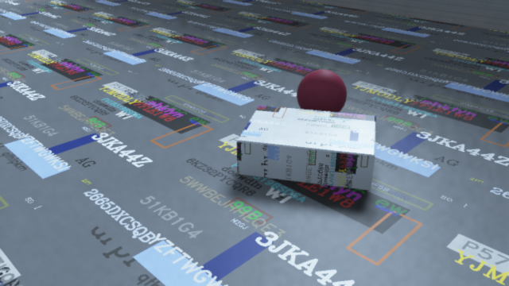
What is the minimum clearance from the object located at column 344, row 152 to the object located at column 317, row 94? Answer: About 2.5 centimeters
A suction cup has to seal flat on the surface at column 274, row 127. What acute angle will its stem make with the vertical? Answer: About 0 deg
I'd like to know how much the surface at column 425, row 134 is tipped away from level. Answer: About 0 deg
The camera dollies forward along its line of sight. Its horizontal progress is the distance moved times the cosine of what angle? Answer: About 27 deg
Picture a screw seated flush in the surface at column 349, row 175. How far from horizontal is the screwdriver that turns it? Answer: About 0 deg
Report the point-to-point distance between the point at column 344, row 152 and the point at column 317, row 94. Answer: About 9.0 centimeters
